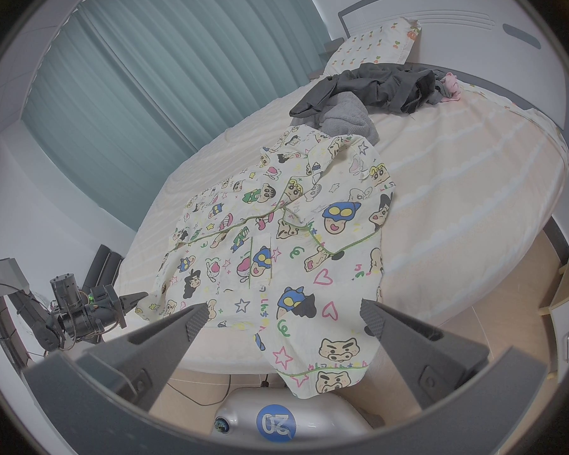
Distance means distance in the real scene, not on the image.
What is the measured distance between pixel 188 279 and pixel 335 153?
402mm

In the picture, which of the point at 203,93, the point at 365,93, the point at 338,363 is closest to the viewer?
the point at 338,363

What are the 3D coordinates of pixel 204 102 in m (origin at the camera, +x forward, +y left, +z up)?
(1.138, 0.725, 1.133)

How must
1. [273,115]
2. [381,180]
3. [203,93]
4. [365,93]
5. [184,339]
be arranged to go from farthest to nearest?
1. [203,93]
2. [273,115]
3. [365,93]
4. [381,180]
5. [184,339]

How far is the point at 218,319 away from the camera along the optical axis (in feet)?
0.77

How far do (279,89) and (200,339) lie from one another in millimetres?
1775

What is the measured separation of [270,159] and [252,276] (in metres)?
0.32

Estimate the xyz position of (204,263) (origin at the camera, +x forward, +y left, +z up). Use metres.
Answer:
(0.326, 0.174, -0.079)

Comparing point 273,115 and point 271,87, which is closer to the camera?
point 273,115

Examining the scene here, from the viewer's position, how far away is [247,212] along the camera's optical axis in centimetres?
35.4

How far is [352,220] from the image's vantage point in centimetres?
21.1

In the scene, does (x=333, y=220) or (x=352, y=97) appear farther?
(x=352, y=97)

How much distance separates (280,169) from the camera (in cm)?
38.6

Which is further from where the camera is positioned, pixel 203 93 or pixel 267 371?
pixel 203 93

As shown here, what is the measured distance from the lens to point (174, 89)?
96.4cm

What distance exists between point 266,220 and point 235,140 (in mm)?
690

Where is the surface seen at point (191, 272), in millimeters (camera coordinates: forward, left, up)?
(322, 206, -100)

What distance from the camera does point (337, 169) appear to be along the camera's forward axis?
302 millimetres

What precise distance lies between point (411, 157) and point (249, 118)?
1145 millimetres

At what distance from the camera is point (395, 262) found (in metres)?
0.17

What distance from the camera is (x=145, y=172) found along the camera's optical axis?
1408 mm

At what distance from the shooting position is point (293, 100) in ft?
2.59

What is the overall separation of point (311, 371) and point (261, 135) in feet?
2.44
